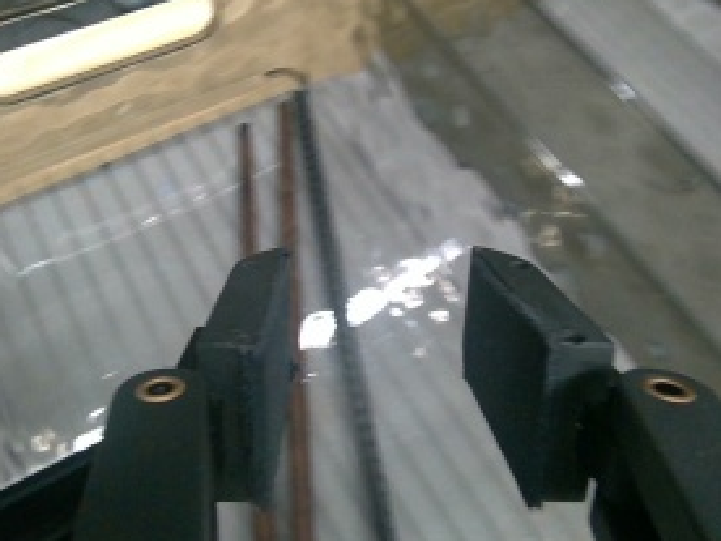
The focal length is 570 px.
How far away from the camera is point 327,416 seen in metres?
0.179

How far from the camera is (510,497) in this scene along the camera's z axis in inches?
6.98

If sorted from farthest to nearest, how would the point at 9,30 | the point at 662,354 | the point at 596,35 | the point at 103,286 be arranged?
the point at 596,35 > the point at 103,286 > the point at 9,30 > the point at 662,354

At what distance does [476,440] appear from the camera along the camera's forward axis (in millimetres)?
183

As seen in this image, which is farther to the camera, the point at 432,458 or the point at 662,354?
the point at 432,458

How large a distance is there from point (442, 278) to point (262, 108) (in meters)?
0.100

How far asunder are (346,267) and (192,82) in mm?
92

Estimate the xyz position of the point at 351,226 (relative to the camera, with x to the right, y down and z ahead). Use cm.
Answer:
(-0.4, -1.7, 21.0)

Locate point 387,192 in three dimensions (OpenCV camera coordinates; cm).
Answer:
(1.0, -3.0, 21.8)

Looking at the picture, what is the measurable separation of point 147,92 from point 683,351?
0.188m

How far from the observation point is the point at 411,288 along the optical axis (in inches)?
7.97

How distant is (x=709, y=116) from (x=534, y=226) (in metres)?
0.164

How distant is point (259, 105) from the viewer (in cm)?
22.8

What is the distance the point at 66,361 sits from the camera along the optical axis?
0.574ft

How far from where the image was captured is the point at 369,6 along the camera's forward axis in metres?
0.181

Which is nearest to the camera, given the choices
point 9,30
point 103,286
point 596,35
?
point 9,30

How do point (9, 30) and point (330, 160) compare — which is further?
point (330, 160)

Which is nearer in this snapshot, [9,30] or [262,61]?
[9,30]

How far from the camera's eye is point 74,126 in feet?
0.647

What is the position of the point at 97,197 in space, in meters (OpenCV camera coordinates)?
(-0.096, -0.027, 0.201)

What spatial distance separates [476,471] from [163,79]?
0.569 ft

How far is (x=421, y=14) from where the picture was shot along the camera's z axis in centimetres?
16.1

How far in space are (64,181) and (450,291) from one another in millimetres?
147
